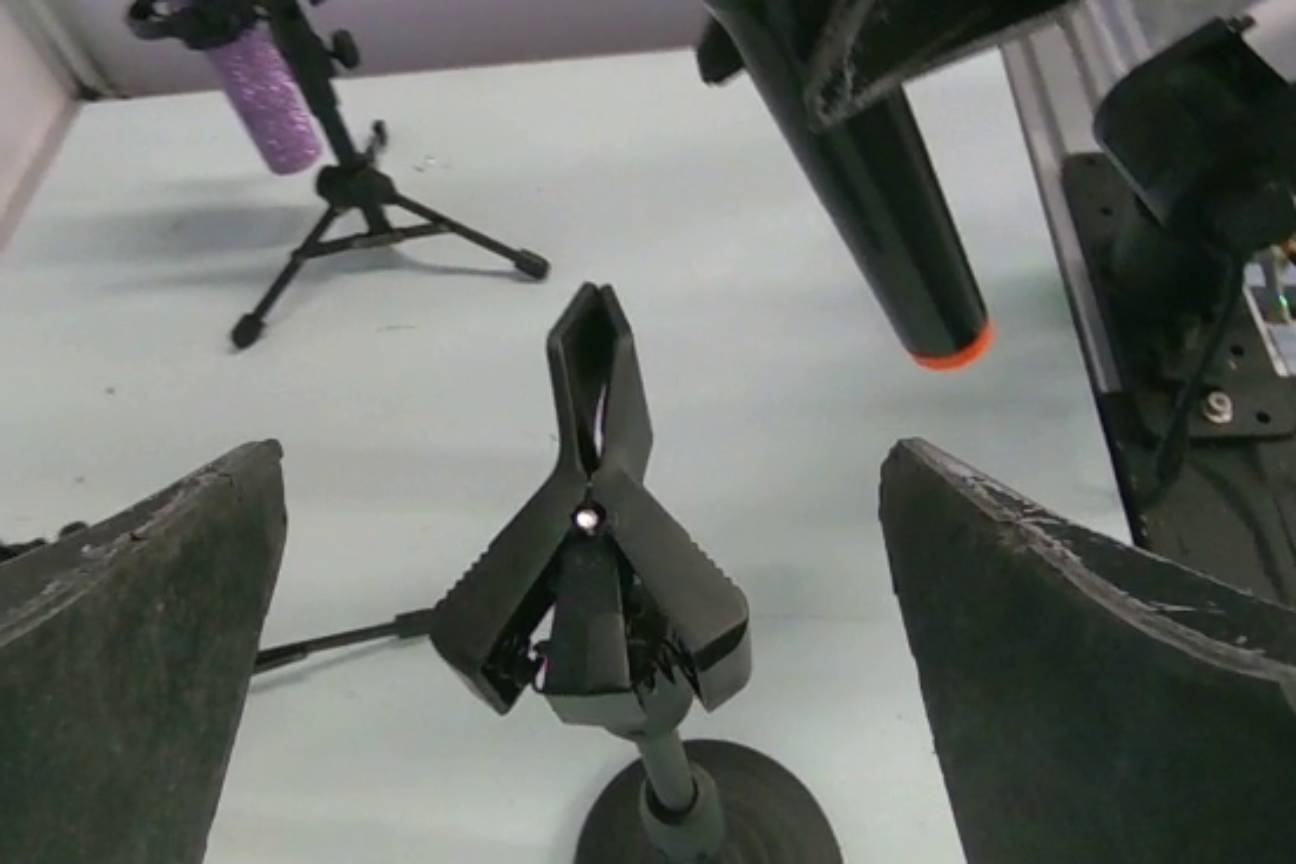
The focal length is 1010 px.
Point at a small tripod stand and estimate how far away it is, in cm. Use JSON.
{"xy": [705, 825], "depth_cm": 30.0}
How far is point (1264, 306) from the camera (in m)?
0.53
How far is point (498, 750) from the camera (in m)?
0.46
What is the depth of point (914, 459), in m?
0.13
